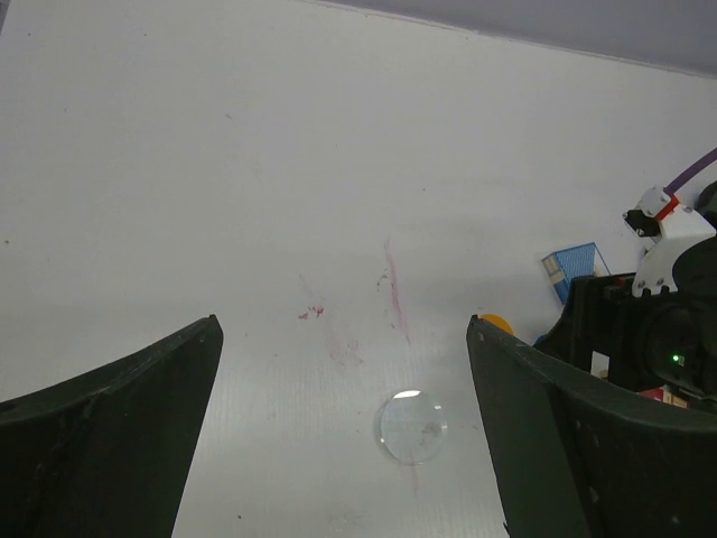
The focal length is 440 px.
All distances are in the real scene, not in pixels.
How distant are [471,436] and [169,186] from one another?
376mm

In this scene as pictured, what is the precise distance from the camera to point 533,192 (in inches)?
21.43

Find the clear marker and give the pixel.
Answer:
[413,426]

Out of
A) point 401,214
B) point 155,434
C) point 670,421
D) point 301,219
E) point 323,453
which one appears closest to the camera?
point 670,421

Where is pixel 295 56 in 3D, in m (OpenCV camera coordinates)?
(-0.081, -0.266, 0.532)

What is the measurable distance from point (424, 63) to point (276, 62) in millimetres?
198

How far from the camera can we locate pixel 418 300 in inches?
17.62

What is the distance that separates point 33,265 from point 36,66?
0.221 metres

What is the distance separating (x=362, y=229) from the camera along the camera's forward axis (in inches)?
18.22

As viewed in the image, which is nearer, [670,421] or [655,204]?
[670,421]

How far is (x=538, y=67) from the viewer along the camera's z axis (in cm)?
64.2

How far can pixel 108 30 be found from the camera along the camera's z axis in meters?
0.479

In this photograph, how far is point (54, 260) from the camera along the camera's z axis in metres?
0.376

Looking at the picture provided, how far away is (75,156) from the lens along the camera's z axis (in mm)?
416

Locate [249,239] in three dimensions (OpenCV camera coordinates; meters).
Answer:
(-0.109, -0.034, 0.427)

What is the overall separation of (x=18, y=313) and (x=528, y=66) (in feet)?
2.246

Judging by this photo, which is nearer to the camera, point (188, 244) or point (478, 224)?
point (188, 244)

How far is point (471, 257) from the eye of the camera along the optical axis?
484mm
